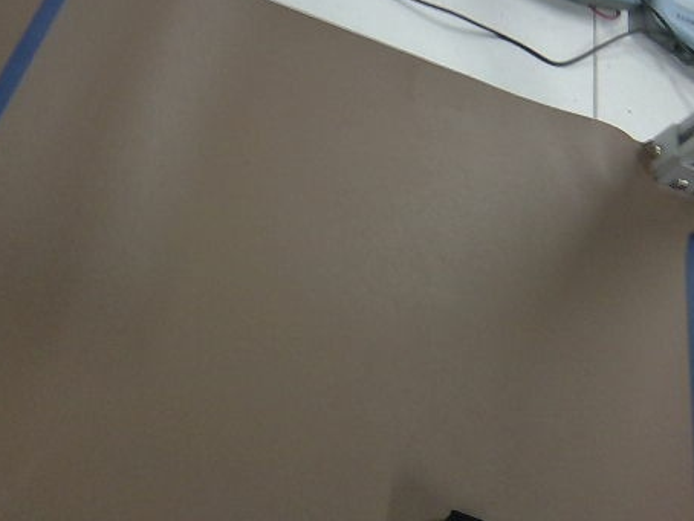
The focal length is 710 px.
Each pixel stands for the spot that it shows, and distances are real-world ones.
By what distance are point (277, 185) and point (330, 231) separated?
0.119 ft

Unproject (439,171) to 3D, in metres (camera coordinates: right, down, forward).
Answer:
(0.052, -0.050, 0.403)

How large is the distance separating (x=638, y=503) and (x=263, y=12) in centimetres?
33.0

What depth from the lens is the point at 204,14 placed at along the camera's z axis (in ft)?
1.284

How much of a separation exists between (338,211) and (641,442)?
0.645ft

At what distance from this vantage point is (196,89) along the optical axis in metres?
0.369

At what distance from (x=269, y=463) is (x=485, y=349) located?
0.415 ft

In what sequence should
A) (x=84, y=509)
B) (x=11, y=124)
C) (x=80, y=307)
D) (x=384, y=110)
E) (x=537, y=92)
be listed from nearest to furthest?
(x=84, y=509), (x=80, y=307), (x=11, y=124), (x=384, y=110), (x=537, y=92)

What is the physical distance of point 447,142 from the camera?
41.3 cm

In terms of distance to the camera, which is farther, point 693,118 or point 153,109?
point 693,118

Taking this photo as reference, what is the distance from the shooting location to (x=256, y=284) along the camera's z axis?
33.6 centimetres

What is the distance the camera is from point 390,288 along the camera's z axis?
361mm

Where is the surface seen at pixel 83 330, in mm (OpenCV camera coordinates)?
(-112, 30, 300)

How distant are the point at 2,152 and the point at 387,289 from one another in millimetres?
193

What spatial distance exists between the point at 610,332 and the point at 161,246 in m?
0.246

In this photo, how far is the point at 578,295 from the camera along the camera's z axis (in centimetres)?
40.0

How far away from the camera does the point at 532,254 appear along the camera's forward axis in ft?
1.317

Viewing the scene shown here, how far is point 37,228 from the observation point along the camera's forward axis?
31.1 centimetres

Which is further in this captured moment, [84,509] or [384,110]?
[384,110]

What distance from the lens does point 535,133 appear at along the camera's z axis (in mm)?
442

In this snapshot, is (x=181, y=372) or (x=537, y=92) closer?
(x=181, y=372)

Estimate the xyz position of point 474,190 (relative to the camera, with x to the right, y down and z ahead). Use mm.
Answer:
(73, -40, 406)

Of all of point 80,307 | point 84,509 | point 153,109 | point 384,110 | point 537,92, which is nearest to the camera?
point 84,509
